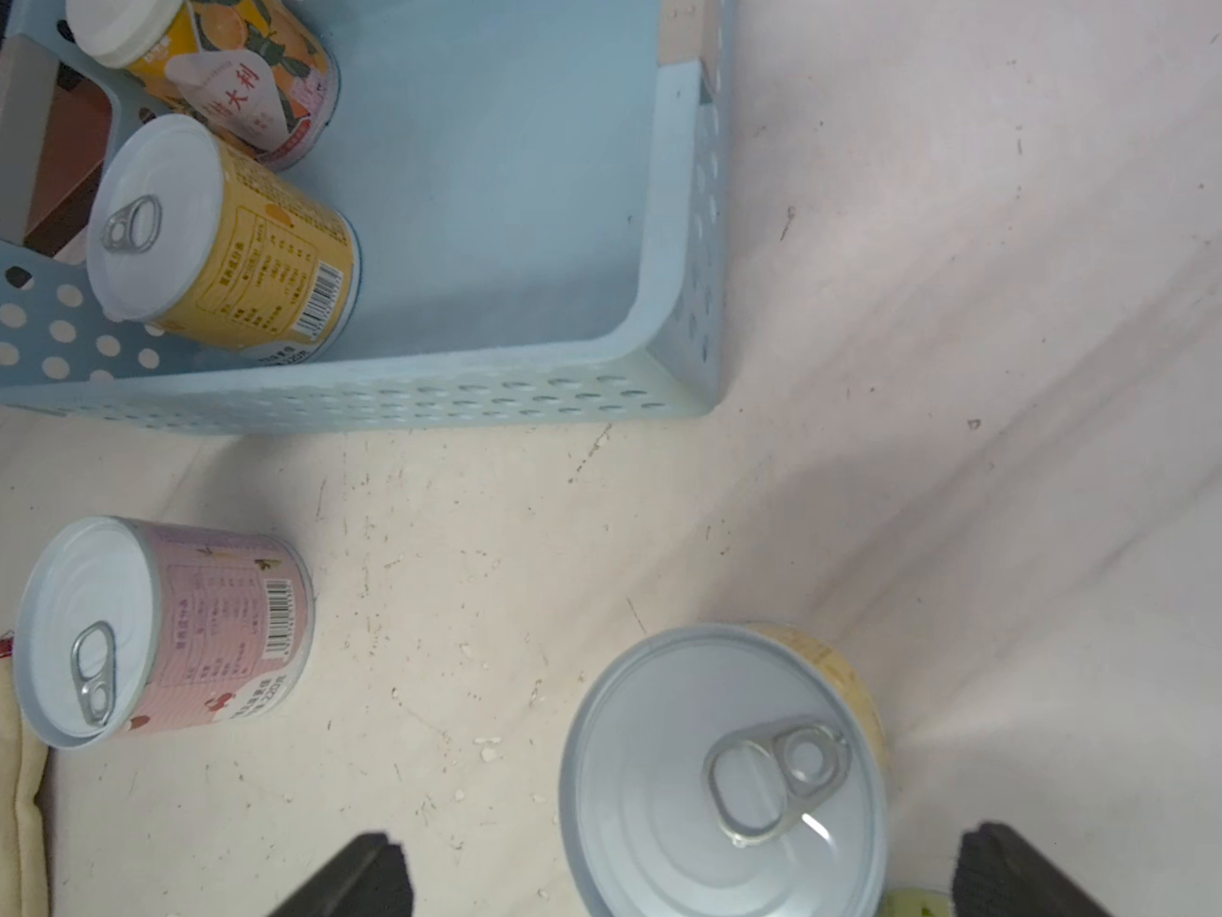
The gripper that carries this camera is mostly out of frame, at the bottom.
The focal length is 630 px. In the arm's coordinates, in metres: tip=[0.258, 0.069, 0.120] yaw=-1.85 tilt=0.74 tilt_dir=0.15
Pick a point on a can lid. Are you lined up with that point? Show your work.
Can lid: at (719, 771)
Where the gripper would land if lowered vertically: (756, 792)
Gap right in the picture ≈ -0.008 m
Gap up in the picture ≈ 0.004 m
Picture right, in the arm's axes = (cos(yaw), sin(yaw)) = (cos(-1.85), sin(-1.85)) = (-0.276, -0.961)
Picture up, in the arm's axes = (-sin(yaw), cos(yaw)) = (0.961, -0.276)
Move = gap right × picture right + gap up × picture up = -0.008 × (-0.276, -0.961) + 0.004 × (0.961, -0.276) = (0.006, 0.007) m
Goal = tip + move = (0.258, 0.069) + (0.006, 0.007) = (0.264, 0.076) m
Length of the move = √(0.006² + 0.007²) = 0.009 m
Lined up (within 0.02 m)? 0.009 < 0.02, so yes
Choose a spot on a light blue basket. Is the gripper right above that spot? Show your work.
Light blue basket: at (520, 158)
Where the gripper would land if lowered vertically: (756, 792)
Gap right in the picture ≈ -0.109 m
Gap up in the picture ≈ 0.213 m
Picture right, in the arm's axes = (cos(yaw), sin(yaw)) = (cos(-1.85), sin(-1.85)) = (-0.276, -0.961)
Picture up, in the arm's axes = (-sin(yaw), cos(yaw)) = (0.961, -0.276)
Move = gap right × picture right + gap up × picture up = -0.109 × (-0.276, -0.961) + 0.213 × (0.961, -0.276) = (0.235, 0.046) m
Goal = tip + move = (0.258, 0.069) + (0.235, 0.046) = (0.493, 0.115) m
Length of the move = √(0.235² + 0.046²) = 0.239 m
Lined up (within 0.02 m)? 0.239 ≥ 0.02, so no
